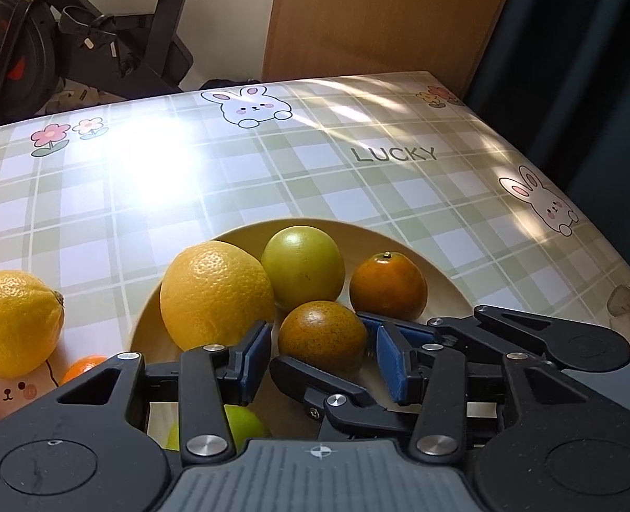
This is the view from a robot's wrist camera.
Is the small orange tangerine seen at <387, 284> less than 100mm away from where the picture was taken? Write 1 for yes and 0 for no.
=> 0
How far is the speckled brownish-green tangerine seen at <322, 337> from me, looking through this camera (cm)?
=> 16.0cm.
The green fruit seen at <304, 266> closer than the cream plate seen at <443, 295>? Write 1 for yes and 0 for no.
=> 1
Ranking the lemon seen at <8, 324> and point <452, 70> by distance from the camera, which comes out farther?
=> Point <452, 70>.
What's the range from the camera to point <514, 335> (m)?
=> 0.162m.
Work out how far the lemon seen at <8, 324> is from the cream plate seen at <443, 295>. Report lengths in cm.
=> 23.4cm.
